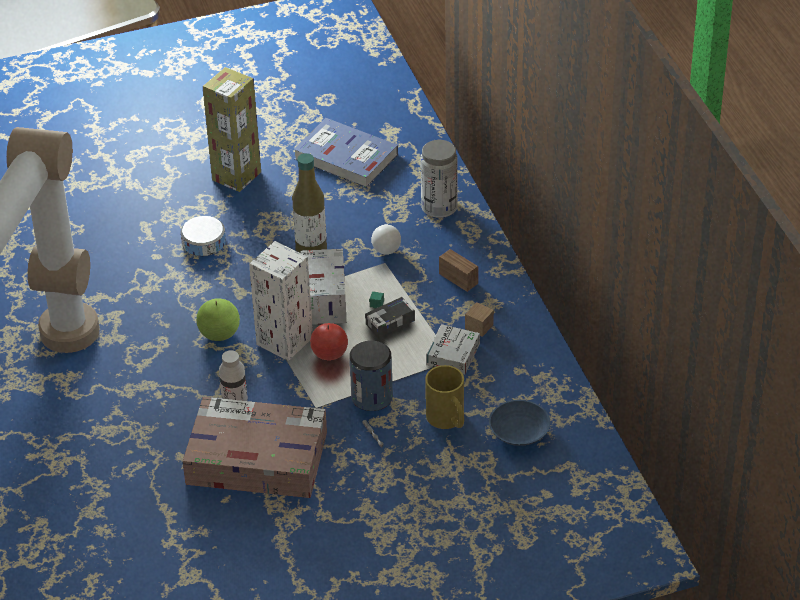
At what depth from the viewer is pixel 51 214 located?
369.2 centimetres

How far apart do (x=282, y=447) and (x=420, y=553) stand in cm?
30.5

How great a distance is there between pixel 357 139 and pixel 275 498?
94.3 cm

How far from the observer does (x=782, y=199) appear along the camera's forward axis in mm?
5336

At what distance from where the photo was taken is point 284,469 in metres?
3.589

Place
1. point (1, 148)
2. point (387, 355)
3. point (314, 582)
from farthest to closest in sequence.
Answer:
point (1, 148) > point (387, 355) > point (314, 582)

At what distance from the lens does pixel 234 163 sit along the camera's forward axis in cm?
416.6

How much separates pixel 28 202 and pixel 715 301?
118.3cm

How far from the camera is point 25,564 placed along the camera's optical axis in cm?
352.7

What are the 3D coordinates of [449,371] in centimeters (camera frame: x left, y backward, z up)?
(-8.6, -372.4, -12.5)

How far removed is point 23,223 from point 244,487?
84.7 cm

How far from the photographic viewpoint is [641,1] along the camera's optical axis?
19.576 feet

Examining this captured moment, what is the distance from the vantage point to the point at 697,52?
5.216 metres

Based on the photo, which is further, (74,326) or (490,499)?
(74,326)

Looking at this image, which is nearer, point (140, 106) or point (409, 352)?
point (409, 352)

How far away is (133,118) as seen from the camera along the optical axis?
14.404 feet

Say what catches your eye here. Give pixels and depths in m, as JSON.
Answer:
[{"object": "box", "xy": [453, 348], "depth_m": 3.836}, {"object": "bowl", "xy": [519, 422], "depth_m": 3.736}]

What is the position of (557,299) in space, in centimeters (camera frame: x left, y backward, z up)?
(-33.7, -456.2, 0.1)
